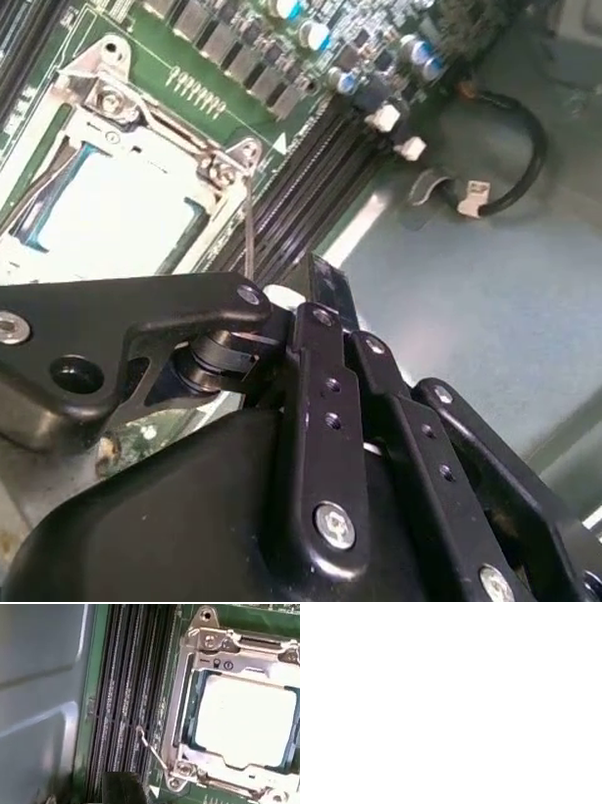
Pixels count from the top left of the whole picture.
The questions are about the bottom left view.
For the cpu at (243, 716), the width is 4.3 centimeters.
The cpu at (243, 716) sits 18.7 centimeters from the camera.
